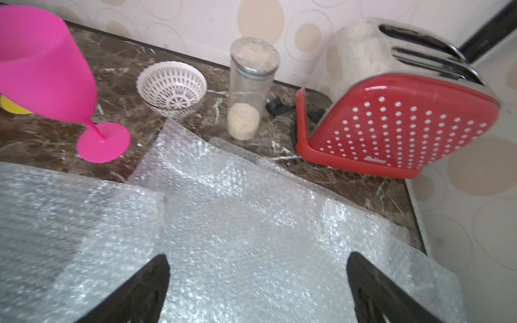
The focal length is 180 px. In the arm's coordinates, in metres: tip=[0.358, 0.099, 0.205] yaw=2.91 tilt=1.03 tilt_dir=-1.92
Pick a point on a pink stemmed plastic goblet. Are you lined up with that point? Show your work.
Pink stemmed plastic goblet: at (47, 80)
Spot straight below the gripper: (232, 274)
Gap right in the image ≈ -0.198 m
Gap up in the image ≈ 0.141 m
Image right, in the arm's axes = (cos(yaw), sin(yaw)) = (cos(2.91), sin(2.91)) = (-0.973, 0.230)
Image up, in the arm's axes = (-sin(yaw), cos(yaw)) = (-0.230, -0.973)
Move = gap right × image right + gap up × image up = -0.198 × (-0.973, 0.230) + 0.141 × (-0.230, -0.973) = (0.160, -0.183) m
New position = tip + move = (0.358, 0.099) + (0.160, -0.183) = (0.518, -0.084) m
Length of the move = √(0.160² + (-0.183)²) = 0.243 m
Lined up (within 0.02 m)? 0.243 ≥ 0.02, so no
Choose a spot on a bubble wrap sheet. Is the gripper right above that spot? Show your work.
Bubble wrap sheet: at (257, 240)
Spot straight below the gripper: (232, 274)
Gap right in the image ≈ 0.032 m
Gap up in the image ≈ 0.039 m
Image right, in the arm's axes = (cos(yaw), sin(yaw)) = (cos(2.91), sin(2.91)) = (-0.973, 0.230)
Image up, in the arm's axes = (-sin(yaw), cos(yaw)) = (-0.230, -0.973)
Move = gap right × image right + gap up × image up = 0.032 × (-0.973, 0.230) + 0.039 × (-0.230, -0.973) = (-0.040, -0.031) m
New position = tip + move = (0.358, 0.099) + (-0.040, -0.031) = (0.318, 0.068) m
Length of the move = √((-0.040)² + (-0.031)²) = 0.051 m
Lined up (within 0.02 m)? 0.051 ≥ 0.02, so no
